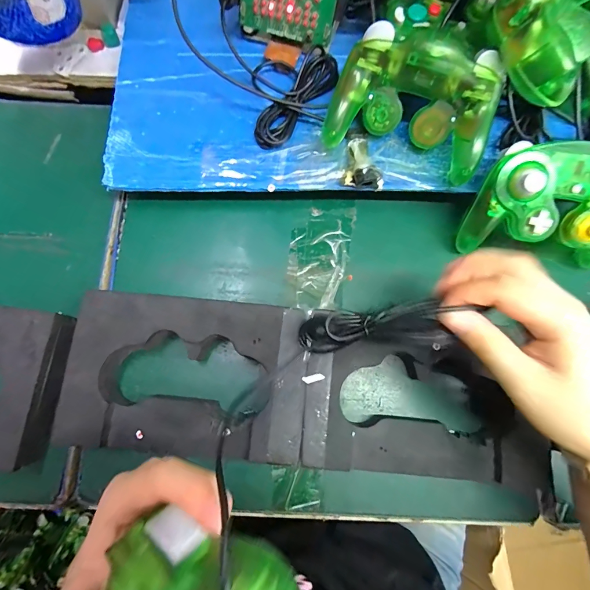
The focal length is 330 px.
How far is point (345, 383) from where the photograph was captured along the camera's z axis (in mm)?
303

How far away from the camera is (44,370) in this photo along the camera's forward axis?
0.28 meters

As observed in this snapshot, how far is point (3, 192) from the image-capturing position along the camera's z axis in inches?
13.35

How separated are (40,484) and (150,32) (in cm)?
43.8

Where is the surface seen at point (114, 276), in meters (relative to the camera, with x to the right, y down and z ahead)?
(-0.178, -0.019, 0.325)

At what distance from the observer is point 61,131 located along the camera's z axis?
0.35 metres

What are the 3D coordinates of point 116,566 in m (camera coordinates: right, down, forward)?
(-0.079, 0.120, 0.146)

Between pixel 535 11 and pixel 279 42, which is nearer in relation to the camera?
pixel 535 11

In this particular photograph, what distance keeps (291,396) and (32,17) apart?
0.39m

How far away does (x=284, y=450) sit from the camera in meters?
0.26

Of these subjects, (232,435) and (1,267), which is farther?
(1,267)

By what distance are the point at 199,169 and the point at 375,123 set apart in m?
0.17

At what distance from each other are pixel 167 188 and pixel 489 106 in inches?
11.05

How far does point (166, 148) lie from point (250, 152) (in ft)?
0.26

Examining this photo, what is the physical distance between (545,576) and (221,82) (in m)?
0.88

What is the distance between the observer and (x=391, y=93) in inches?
11.31

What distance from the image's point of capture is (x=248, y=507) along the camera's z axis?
0.28 m

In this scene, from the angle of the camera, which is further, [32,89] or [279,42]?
[32,89]

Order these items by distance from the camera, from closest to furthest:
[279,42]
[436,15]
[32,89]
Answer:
[436,15] < [279,42] < [32,89]

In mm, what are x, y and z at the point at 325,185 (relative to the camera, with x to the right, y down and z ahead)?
(28, -101, 304)

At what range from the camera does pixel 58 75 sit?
358 mm

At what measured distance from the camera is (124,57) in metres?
0.33

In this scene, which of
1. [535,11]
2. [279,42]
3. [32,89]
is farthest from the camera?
[32,89]
